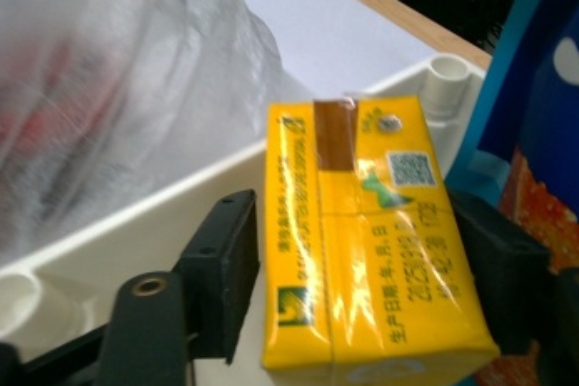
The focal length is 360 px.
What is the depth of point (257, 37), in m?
0.20
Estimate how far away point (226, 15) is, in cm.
17.4
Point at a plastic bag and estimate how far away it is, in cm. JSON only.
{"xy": [122, 81], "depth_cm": 12.5}
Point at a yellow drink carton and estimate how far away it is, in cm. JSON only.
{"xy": [377, 328], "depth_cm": 6.2}
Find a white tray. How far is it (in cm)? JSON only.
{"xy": [44, 299], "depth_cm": 9.4}
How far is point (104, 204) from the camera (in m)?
0.13
